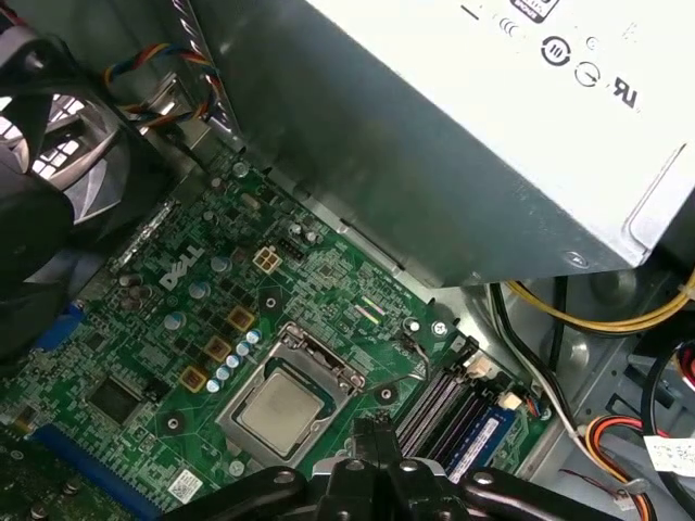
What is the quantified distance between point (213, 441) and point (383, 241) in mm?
131

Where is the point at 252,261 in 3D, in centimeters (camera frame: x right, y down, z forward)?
(-4.9, -0.2, 22.1)

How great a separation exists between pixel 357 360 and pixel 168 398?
3.77 inches

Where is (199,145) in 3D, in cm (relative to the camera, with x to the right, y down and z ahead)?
(-7.0, -5.6, 20.0)

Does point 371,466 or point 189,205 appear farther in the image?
point 189,205

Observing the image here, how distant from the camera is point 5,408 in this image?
0.664 feet

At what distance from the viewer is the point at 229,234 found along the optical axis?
0.727ft

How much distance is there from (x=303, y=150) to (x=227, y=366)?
0.365 feet

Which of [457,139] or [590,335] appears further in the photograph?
[590,335]

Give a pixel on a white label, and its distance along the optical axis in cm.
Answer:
[565, 109], 8.9 cm

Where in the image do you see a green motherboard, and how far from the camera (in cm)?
(164, 326), 21.3 cm

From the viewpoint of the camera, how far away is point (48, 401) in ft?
0.674

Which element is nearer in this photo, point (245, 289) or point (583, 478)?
point (245, 289)

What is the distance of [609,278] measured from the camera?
252 mm

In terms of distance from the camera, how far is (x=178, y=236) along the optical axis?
219 mm

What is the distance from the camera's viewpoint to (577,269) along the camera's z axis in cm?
10.6

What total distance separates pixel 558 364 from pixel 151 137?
24.3 centimetres

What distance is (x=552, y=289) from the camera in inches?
9.73

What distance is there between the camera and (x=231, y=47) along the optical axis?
13.4 centimetres
